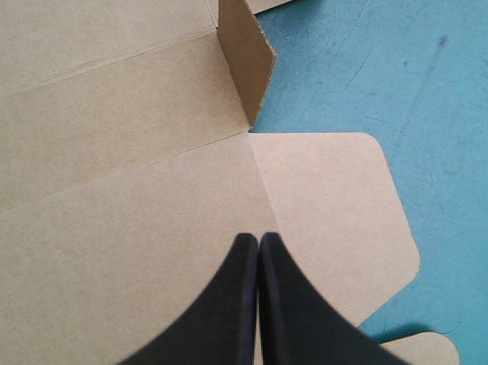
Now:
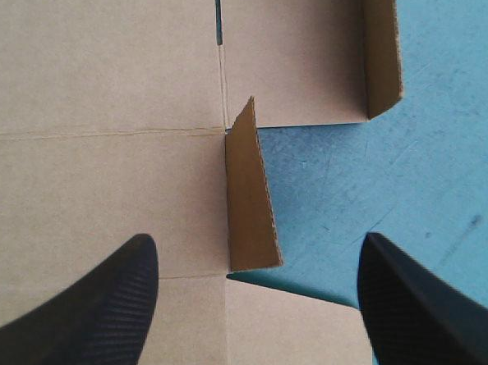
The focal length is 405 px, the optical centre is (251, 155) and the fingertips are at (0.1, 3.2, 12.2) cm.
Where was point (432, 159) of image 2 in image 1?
[391, 3]
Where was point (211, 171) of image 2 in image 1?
[213, 61]
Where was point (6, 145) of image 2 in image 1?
[48, 88]
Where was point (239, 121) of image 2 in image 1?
out of view
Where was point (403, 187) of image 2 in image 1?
[374, 32]
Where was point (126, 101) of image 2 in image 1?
[132, 29]
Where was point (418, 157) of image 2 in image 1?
[379, 6]
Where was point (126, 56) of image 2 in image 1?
out of view
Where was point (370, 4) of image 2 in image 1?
out of view
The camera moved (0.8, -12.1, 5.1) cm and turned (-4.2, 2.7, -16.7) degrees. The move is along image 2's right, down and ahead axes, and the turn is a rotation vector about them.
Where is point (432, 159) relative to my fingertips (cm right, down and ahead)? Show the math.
Same point in image 1: (391, 3)
Lens distortion: small
Without the rotation = (391, 3) rotated by (4.2, -2.7, 16.7) degrees = (416, 17)
Shift in y = 17 - 159 = -142 px
Pixels from centre = 17 - 155 = -138 px
Depth = (focal length * move down - pixels from centre * move ahead) / shift = (405 * (-12.1) - (-138) * 5.1) / (-142) = (-4900.5 - (-703.8)) / (-142) = -4196.7 / (-142) = 29.6 cm
Right of the camera = (x - centre x) * depth / focal length = (432 - 251) * 29.6 / 405 = 13.2 cm
Down from the camera = (y - centre y) * depth / focal length = (159 - 155) * 29.6 / 405 = 0.3 cm
Offset = (right, down, depth) - fingertips = (13.2, 0.3, 29.6) - (0.1, 3.2, 12.2) = (13.1, -2.9, 17.4) cm
Would closing now pinch that exact spot? no
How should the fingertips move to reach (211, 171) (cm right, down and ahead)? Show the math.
Same point in image 1: (213, 61)
Lens distortion: small
Without the rotation = (213, 61) rotated by (4.2, -2.7, 16.7) degrees = (227, 19)
Shift in y = 19 - 171 = -152 px
Pixels from centre = 19 - 155 = -136 px
Depth = (focal length * move down - pixels from centre * move ahead) / shift = (405 * (-12.1) - (-136) * 5.1) / (-152) = (-4900.5 - (-693.6)) / (-152) = -4206.9 / (-152) = 27.7 cm
Right of the camera = (x - centre x) * depth / focal length = (211 - 251) * 27.7 / 405 = -2.7 cm
Down from the camera = (y - centre y) * depth / focal length = (171 - 155) * 27.7 / 405 = 1.1 cm
Offset = (right, down, depth) - fingertips = (-2.7, 1.1, 27.7) - (0.1, 3.2, 12.2) = (-2.8, -2.1, 15.5) cm
Would closing now pinch that exact spot? no
